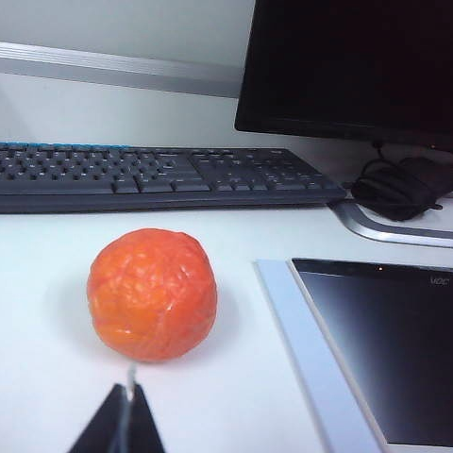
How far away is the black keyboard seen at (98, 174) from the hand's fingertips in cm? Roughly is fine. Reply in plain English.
It measures 35 centimeters.
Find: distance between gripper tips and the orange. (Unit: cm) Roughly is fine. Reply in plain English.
Estimated at 12 centimeters.
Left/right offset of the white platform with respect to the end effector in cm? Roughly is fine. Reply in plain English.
It comes to 9 centimeters left.
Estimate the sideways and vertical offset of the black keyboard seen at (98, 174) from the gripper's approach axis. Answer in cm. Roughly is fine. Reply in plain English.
The gripper should go 7 centimeters left and 8 centimeters down.
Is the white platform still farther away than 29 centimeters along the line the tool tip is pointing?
No
